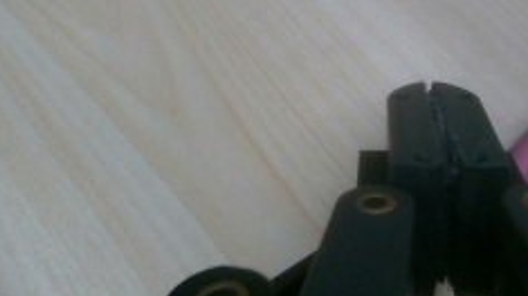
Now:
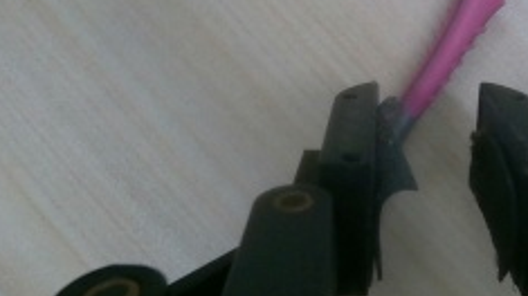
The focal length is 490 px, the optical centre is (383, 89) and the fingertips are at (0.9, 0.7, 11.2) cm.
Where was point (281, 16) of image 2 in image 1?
out of view
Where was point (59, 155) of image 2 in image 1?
[288, 100]
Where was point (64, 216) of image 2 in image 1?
[284, 155]
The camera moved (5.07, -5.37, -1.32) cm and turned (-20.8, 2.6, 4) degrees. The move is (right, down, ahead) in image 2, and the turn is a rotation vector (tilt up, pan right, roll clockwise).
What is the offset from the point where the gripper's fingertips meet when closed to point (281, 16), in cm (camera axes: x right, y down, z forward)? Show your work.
In image 1: out of view, so can't triangulate
Depth by eye ≈ 12.8 cm
Right of the camera = (x - centre x) · depth / focal length = (281 - 383) · 12.8 / 490 = -2.7 cm
Down from the camera = (y - centre y) · depth / focal length = (16 - 89) · 12.8 / 490 = -1.9 cm
Offset = (right, down, depth) - fingertips = (-2.7, -1.9, 12.8) - (0.9, 0.7, 11.2) = (-3.6, -2.6, 1.6) cm
Would the fingertips close on that exact spot? no
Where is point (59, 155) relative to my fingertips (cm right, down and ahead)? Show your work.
In image 1: (288, 100)
Lens distortion: small
Corrected for the turn = (288, 100) rotated by (20.8, -2.6, -4) degrees = (253, -77)
Disparity in y = -77 - 155 = -232 px
Pixels from centre = -77 - 89 = -166 px
Depth = (focal length · move down - pixels from centre · move ahead) / disparity = (490 · (-5.37) - (-166) · (-1.32)) / (-232) = (-2631.3 - 219.12) / (-232) = -2850.42 / (-232) = 12.3 cm
Right of the camera = (x - centre x) · depth / focal length = (59 - 383) · 12.3 / 490 = -8.1 cm
Down from the camera = (y - centre y) · depth / focal length = (155 - 89) · 12.3 / 490 = 1.7 cm
Offset = (right, down, depth) - fingertips = (-8.1, 1.7, 12.3) - (0.9, 0.7, 11.2) = (-9.0, 1.0, 1.1) cm
Would the fingertips close on that exact spot? no
